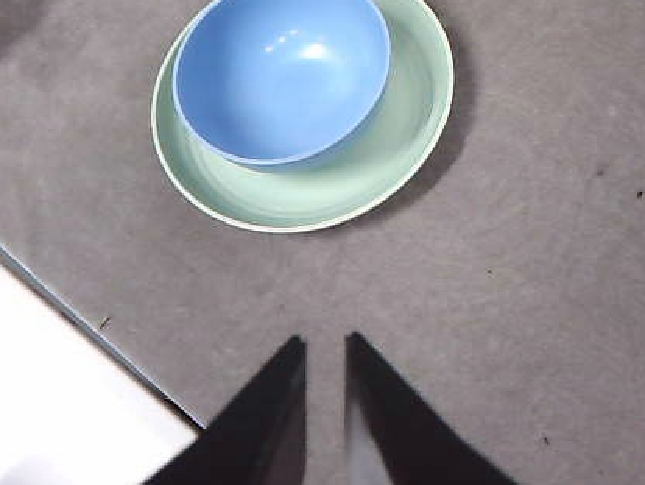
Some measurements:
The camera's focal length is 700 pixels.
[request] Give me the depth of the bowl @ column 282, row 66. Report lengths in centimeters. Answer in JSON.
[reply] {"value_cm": 46.2}
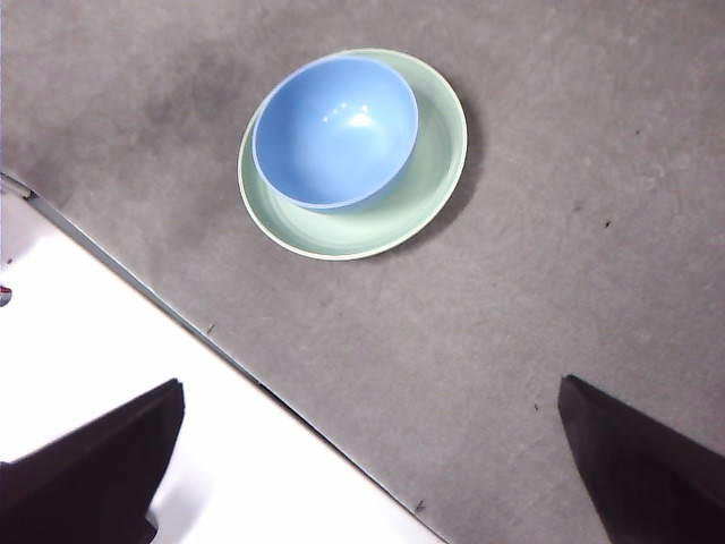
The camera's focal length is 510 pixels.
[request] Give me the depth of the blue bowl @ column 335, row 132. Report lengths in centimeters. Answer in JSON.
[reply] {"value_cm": 45.0}
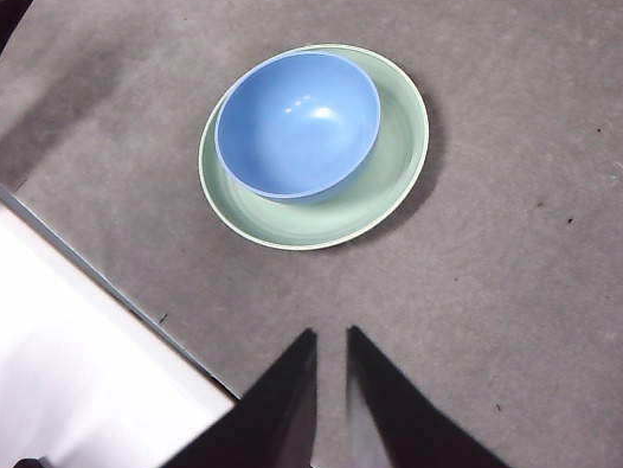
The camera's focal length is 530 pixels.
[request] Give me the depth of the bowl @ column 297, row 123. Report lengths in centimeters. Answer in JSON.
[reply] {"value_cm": 46.7}
